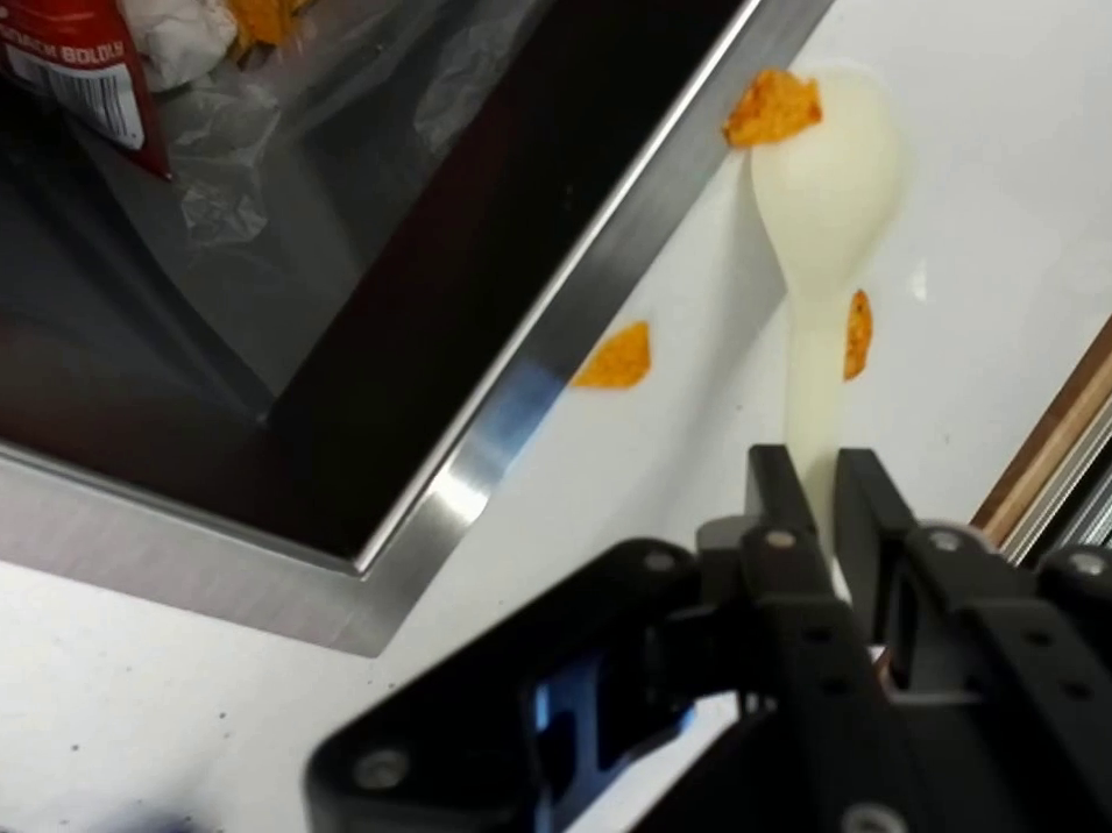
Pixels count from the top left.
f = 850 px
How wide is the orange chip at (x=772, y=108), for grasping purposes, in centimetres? Roughly 1.5 centimetres
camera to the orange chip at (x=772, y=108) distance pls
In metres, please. Roughly 0.192 metres
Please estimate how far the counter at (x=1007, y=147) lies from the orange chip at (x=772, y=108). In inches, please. Roughly 3.9 inches
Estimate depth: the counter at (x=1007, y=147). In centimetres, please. Roughly 25.2 centimetres
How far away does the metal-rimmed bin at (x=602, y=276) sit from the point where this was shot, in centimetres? Roughly 18.4 centimetres
